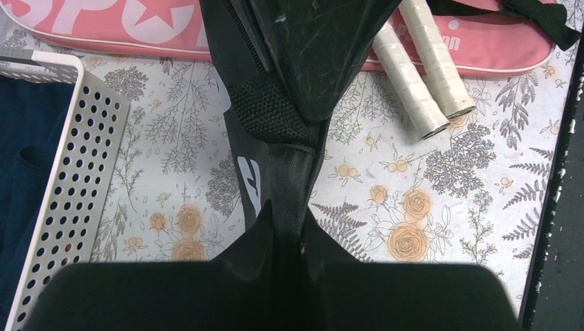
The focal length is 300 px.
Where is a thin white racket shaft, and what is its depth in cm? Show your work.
Location: (455, 101)
Edges: (422, 62), (447, 50)
Span in the image = sqrt((447 - 422)**2 + (62 - 50)**2) = 28 px
Real span ~ 2.6 cm
Depth = focal length * real span / span in the image = 300 * 2.6 / 28 = 27.9 cm
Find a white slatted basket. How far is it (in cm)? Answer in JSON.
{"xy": [74, 200], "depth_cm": 30.6}
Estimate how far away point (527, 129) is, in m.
0.303
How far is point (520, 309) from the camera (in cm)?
27.9
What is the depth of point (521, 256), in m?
0.286
